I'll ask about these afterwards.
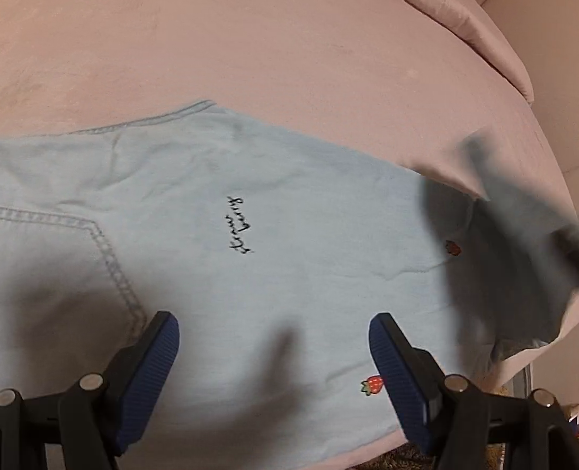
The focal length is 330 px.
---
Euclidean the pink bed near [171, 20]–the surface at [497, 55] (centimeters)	83.4
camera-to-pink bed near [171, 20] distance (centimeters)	21.9
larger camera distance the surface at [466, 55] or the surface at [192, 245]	surface at [466, 55]
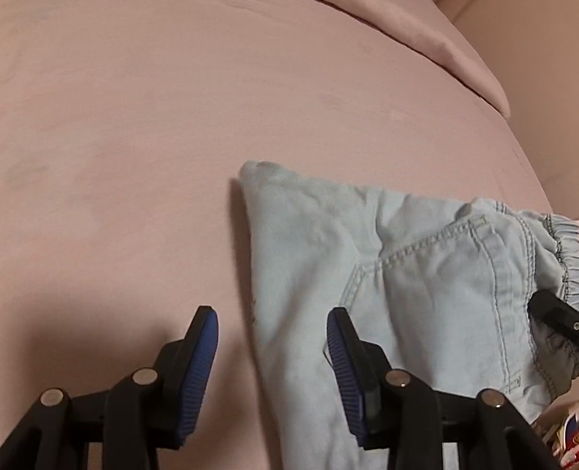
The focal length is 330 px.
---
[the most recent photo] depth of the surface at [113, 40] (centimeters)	24.4
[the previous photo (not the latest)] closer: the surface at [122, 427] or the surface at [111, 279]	surface at [122, 427]
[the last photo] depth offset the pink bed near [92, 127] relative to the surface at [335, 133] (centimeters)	-12.8
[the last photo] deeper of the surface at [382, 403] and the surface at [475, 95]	surface at [475, 95]
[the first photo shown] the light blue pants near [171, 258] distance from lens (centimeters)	15.2
